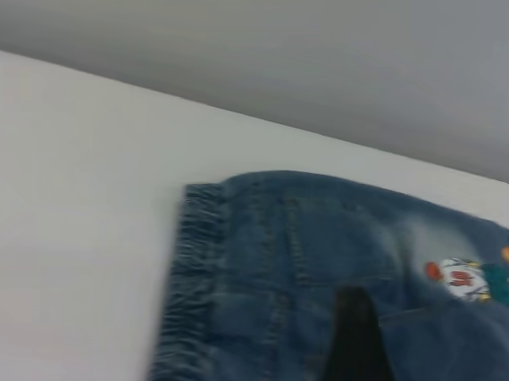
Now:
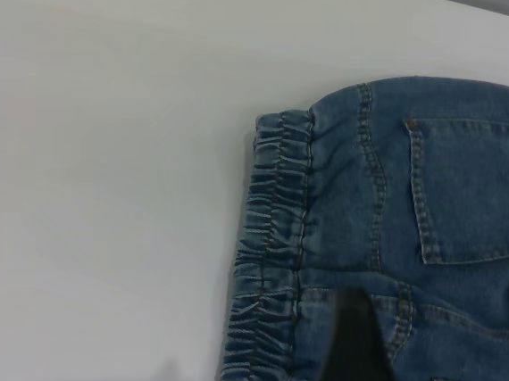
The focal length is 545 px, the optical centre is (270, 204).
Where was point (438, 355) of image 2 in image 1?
[308, 338]
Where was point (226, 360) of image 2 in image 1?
[161, 334]
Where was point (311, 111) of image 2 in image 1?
[221, 185]
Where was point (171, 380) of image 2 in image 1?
[119, 356]
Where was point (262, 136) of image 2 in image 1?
[187, 195]
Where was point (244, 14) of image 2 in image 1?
[175, 131]
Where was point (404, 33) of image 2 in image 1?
[284, 149]
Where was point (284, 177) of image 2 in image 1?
[202, 223]
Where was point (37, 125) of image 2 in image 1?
[29, 188]
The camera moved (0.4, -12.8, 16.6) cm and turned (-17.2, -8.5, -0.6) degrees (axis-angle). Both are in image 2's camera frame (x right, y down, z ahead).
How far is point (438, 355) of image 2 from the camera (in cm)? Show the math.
Match in image 1: (308, 338)
Lens distortion: small
With the camera's turn undone = (308, 338) rotated by (17.2, 8.5, 0.6) degrees = (389, 173)
Disparity in y = 173 − 355 = -182 px
Pixels from centre = 173 − 204 = -31 px
Depth = (focal length × move down − pixels from centre × move ahead) / disparity = (545 × (-12.8) − (-31) × 16.6) / (-182) = (-6976 − (-514.6)) / (-182) = -6461.4 / (-182) = 35.5 cm
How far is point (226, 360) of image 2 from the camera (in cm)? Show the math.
Match in image 1: (161, 334)
Lens distortion: small
With the camera's turn undone = (161, 334) rotated by (17.2, 8.5, 0.6) degrees = (245, 166)
Disparity in y = 166 − 360 = -194 px
Pixels from centre = 166 − 204 = -38 px
Depth = (focal length × move down − pixels from centre × move ahead) / disparity = (545 × (-12.8) − (-38) × 16.6) / (-194) = (-6976 − (-630.8)) / (-194) = -6345.2 / (-194) = 32.7 cm
